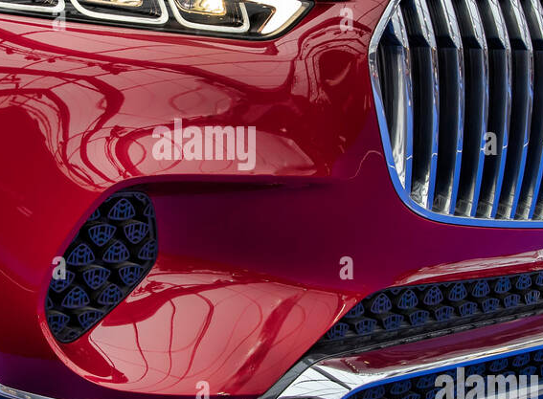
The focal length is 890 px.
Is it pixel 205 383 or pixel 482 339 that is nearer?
pixel 205 383

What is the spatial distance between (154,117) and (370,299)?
1.39ft

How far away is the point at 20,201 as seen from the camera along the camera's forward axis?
1078mm

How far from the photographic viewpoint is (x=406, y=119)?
119cm

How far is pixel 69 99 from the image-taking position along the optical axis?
107cm

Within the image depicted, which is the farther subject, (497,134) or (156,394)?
(497,134)

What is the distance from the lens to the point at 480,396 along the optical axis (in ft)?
4.47

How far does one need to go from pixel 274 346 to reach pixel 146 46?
1.37ft

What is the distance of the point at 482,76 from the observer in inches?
49.6

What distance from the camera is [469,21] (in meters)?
1.26

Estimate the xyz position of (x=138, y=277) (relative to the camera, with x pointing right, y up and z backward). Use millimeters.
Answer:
(-173, -102, -1141)

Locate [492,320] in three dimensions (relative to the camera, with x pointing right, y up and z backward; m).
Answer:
(0.34, -0.19, -1.40)

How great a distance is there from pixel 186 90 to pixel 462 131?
41 centimetres

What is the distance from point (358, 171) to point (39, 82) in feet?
1.39

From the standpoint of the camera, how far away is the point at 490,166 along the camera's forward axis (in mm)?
1318

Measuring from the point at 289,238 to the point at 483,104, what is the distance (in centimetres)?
34

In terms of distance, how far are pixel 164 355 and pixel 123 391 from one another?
7cm

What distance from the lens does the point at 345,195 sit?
1.17 meters

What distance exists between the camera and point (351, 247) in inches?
47.3

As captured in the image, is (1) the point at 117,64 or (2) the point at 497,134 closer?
(1) the point at 117,64

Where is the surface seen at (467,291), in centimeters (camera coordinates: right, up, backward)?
(30, -14, -139)
